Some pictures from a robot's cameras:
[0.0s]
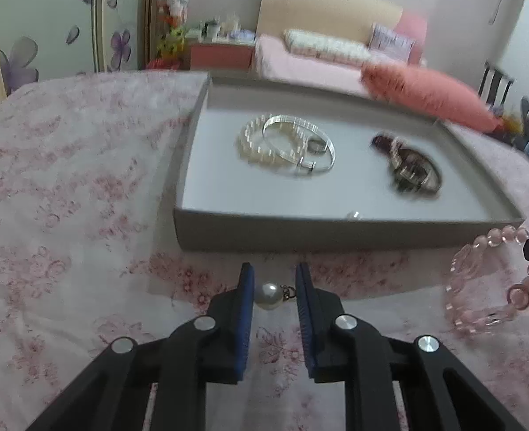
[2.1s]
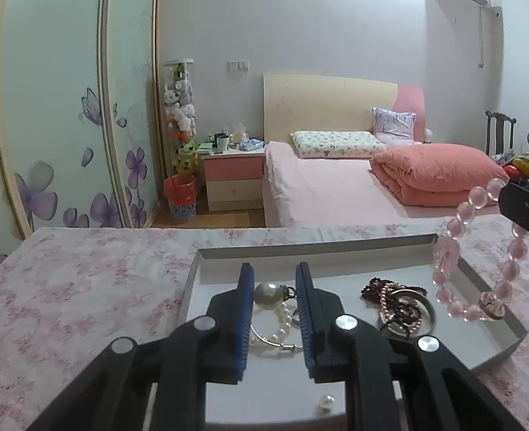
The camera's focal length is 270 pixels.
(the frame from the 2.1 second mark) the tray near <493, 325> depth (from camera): 20 cm.
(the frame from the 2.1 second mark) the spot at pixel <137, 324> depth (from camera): 25 cm.
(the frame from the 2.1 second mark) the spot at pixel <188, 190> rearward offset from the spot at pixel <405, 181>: 75 cm.
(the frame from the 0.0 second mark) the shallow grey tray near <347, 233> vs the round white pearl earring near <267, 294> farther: The shallow grey tray.
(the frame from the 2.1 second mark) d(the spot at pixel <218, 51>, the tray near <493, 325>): 229 cm.
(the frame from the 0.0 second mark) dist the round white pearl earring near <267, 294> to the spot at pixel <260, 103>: 23 cm.
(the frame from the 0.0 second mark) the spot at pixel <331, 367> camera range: 7 cm.
